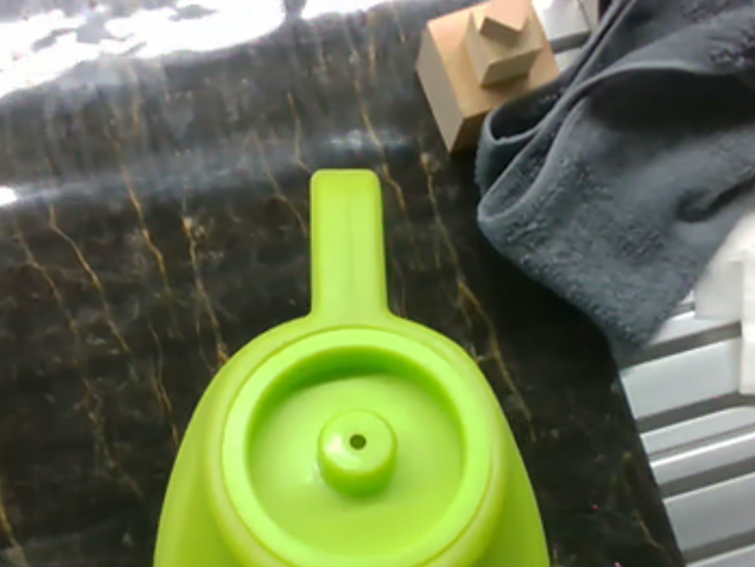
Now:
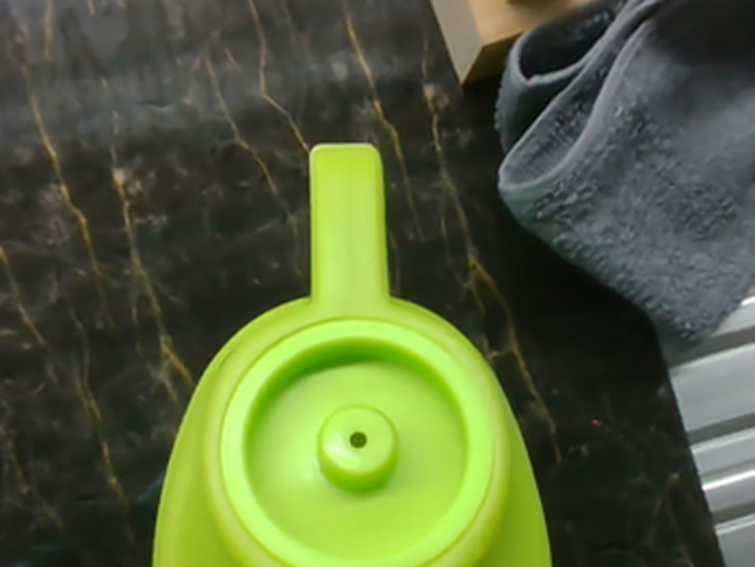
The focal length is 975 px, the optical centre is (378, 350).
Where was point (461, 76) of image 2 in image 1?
[449, 146]
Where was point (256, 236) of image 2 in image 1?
[292, 267]
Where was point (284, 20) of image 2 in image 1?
[314, 107]
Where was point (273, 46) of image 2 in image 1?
[305, 126]
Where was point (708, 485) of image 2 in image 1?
[654, 463]
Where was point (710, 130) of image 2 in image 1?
[639, 180]
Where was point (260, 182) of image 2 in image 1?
[295, 227]
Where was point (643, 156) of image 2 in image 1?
[587, 199]
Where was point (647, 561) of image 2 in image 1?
[608, 524]
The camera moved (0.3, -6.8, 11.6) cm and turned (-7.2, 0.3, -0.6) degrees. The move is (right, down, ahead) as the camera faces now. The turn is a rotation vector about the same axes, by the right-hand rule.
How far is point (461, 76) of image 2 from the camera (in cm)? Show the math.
Match in image 1: (449, 146)
Lens distortion: small
Without the rotation = (449, 146) rotated by (7.2, -0.3, 0.6) degrees = (449, 15)
Shift in y = 15 - 76 = -61 px
Pixels from centre = 15 - 350 = -335 px
Depth = (focal length * move down - pixels from centre * move ahead) / shift = (975 * (-6.8) - (-335) * 11.6) / (-61) = (-6630 - (-3886)) / (-61) = -2744 / (-61) = 45.0 cm
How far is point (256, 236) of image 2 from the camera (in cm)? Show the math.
Match in image 1: (292, 267)
Lens distortion: small
Without the rotation = (292, 267) rotated by (7.2, -0.3, 0.6) degrees = (287, 141)
Shift in y = 141 - 236 = -95 px
Pixels from centre = 141 - 350 = -209 px
Depth = (focal length * move down - pixels from centre * move ahead) / shift = (975 * (-6.8) - (-209) * 11.6) / (-95) = (-6630 - (-2424.4)) / (-95) = -4205.6 / (-95) = 44.3 cm
